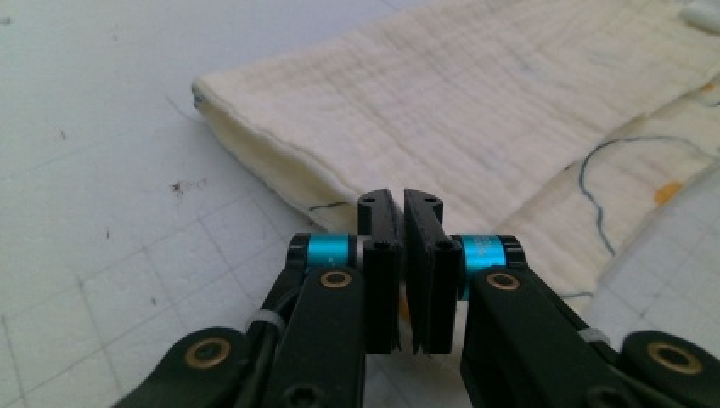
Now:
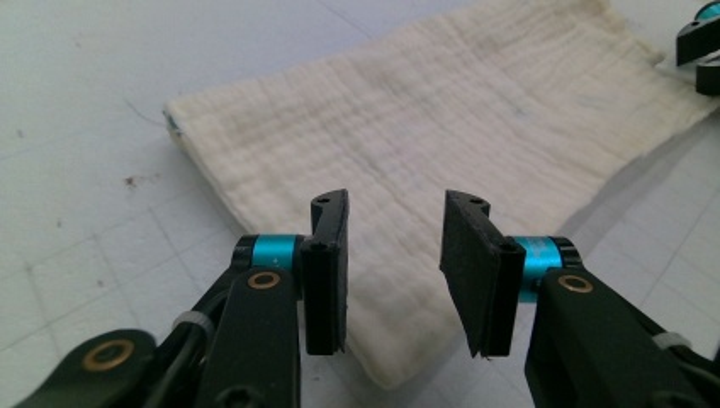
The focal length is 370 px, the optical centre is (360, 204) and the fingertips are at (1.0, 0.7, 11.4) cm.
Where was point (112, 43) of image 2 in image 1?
[150, 35]
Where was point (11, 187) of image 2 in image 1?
[57, 194]
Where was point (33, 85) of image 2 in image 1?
[73, 82]
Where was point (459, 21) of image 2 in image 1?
out of view
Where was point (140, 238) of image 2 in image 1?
[191, 252]
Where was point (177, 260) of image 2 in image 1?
[231, 276]
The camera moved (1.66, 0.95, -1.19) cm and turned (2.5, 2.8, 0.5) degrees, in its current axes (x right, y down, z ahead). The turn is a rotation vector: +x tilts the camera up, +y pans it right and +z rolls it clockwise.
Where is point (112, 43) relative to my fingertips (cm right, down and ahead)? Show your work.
Match in image 1: (150, 35)
Lens distortion: small
Corrected for the turn = (150, 35) rotated by (-2.5, -2.8, -0.5) degrees = (128, 51)
Shift in x = 128 − 112 = 16 px
Pixels from centre = 128 − 360 = -232 px
Depth = (focal length × move right − pixels from centre × move ahead) ÷ shift = (370 × 1.66 − (-232) × (-1.19)) ÷ 16 = (614.2 − 276.08) ÷ 16 = 338.12 ÷ 16 = 21.1 cm
Right of the camera ≈ -14.3 cm
Down from the camera ≈ -9.3 cm
Offset = (right, down, depth) − fingertips = (-14.3, -9.3, 21.1) − (1.0, 0.7, 11.4) = (-15.3, -10.0, 9.7) cm
Is that point where the fingertips would close? no
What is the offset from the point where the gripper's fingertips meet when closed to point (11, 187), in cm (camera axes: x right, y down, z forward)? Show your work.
Match in image 1: (57, 194)
Lens distortion: small
Corrected for the turn = (57, 194) rotated by (-2.5, -2.8, -0.5) degrees = (26, 213)
Shift in y = 213 − 187 = 26 px
Pixels from centre = 213 − 204 = 9 px
Depth = (focal length × move down − pixels from centre × move ahead) ÷ shift = (370 × 0.95 − 9 × (-1.19)) ÷ 26 = (351.5 − (-10.71)) ÷ 26 = 362.21 ÷ 26 = 13.9 cm
Right of the camera ≈ -13.3 cm
Down from the camera ≈ -0.6 cm
Offset = (right, down, depth) − fingertips = (-13.3, -0.6, 13.9) − (1.0, 0.7, 11.4) = (-14.3, -1.3, 2.5) cm
Is that point where the fingertips would close? no
